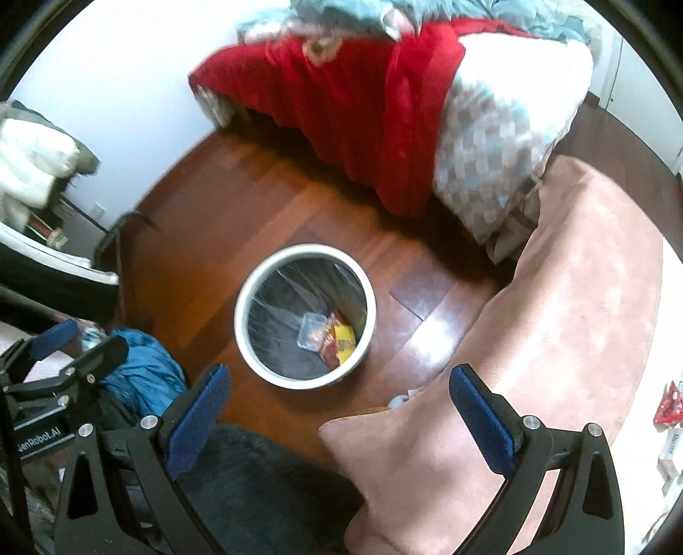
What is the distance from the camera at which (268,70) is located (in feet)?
1.965

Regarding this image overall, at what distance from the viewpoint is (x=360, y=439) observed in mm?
255

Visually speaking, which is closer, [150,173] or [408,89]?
[408,89]

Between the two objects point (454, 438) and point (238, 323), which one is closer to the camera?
point (454, 438)

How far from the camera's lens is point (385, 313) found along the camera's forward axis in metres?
0.678

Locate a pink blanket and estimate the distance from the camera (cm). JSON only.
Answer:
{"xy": [555, 341], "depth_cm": 18.1}

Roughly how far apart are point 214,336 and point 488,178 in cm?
83.5

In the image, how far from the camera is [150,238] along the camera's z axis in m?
1.055

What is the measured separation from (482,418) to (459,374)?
0.024 m

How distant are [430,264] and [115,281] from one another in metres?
0.918

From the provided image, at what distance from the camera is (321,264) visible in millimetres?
491

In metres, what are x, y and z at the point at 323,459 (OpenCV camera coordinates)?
(-0.038, 0.422, 0.566)

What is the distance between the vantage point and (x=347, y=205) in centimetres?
83.5

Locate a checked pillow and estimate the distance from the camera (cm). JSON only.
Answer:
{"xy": [482, 154], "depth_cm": 37.2}

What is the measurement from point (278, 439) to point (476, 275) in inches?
27.20

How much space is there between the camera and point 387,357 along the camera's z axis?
0.634m

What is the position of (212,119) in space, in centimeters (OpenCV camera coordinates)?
(-74.1, -100.4, 118.4)

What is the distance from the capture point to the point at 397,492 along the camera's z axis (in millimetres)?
170

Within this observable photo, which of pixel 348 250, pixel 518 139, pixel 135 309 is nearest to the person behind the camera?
pixel 518 139
